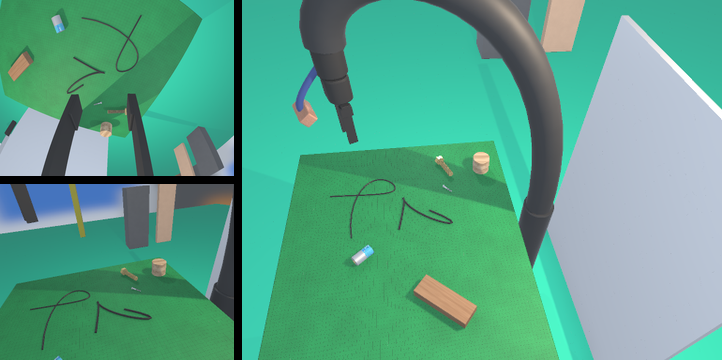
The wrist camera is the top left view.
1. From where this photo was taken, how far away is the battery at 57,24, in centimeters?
25.5 cm
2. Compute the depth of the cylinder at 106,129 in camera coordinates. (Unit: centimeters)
46.0 cm
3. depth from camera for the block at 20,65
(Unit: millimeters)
313 mm
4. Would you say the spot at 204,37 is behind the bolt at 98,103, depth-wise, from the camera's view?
Yep
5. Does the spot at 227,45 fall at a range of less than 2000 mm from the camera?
Yep
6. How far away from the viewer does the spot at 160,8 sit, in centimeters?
25.6 cm
